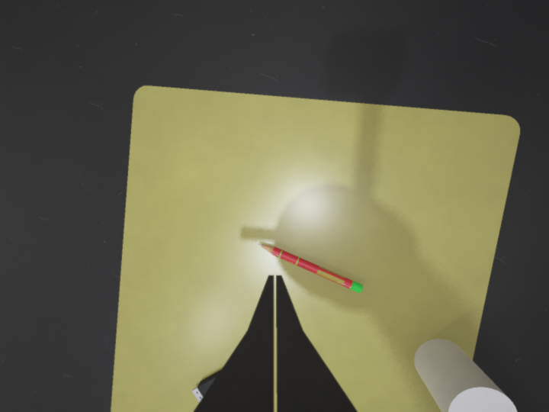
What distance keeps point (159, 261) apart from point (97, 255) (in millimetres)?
72

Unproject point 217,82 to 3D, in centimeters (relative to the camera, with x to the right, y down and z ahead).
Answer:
(-5.3, -11.5, 22.9)

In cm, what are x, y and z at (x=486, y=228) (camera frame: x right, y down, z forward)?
(18.0, 1.9, 20.8)

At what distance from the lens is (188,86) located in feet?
0.765

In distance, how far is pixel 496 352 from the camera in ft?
0.702

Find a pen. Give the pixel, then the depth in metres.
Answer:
(313, 268), 0.221 metres

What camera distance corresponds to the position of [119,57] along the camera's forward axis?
24.0cm

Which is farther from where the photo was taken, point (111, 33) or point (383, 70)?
point (111, 33)

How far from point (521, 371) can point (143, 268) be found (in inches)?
14.20

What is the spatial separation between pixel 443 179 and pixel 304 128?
0.417 feet

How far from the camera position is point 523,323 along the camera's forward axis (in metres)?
0.210

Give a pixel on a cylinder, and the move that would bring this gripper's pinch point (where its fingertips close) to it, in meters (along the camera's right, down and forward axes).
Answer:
(457, 380), offset (0.131, 0.079, 0.023)

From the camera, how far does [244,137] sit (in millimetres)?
229

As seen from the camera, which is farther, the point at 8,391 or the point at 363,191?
the point at 8,391

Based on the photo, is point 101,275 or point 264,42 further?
point 101,275

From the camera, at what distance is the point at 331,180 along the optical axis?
0.726 feet

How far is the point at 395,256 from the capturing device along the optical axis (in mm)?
219

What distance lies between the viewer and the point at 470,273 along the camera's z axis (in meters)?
0.212

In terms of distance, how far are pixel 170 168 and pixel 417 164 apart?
0.228 meters
